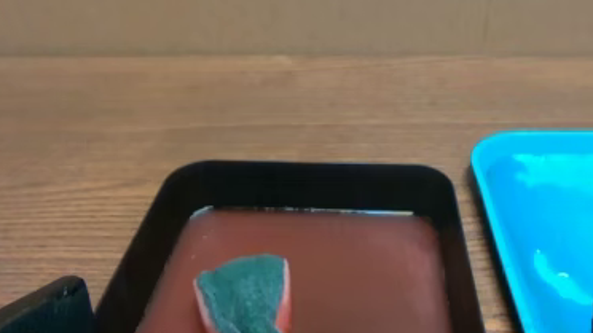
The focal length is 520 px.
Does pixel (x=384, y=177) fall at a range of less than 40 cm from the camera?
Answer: Yes.
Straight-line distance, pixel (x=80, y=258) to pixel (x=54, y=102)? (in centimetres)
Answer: Roughly 24.8 cm.
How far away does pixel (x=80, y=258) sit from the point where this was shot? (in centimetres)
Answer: It's 35.4 cm away.
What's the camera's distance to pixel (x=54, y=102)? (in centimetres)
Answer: Roughly 54.2 cm.
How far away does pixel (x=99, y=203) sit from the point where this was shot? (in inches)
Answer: I'd say 15.8 in.
